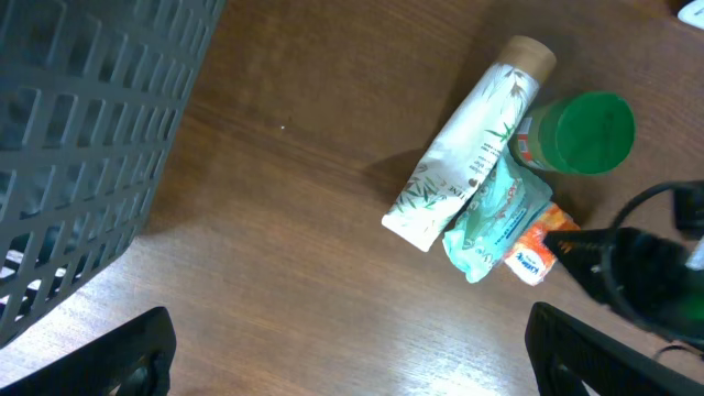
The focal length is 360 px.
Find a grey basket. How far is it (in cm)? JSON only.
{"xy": [101, 56], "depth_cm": 17.6}
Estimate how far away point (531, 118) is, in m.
0.316
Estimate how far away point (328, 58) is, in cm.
34.4
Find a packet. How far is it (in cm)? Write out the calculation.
Location: (509, 201)
Edges: (453, 263), (531, 172)
Apparent span = √((531 - 453)² + (263 - 172)²) = 120 px
Real span ≈ 11.8 cm
Distance = focal length · real span / apparent span = 360 · 11.8 / 120 = 35.4 cm
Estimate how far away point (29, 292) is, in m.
0.199
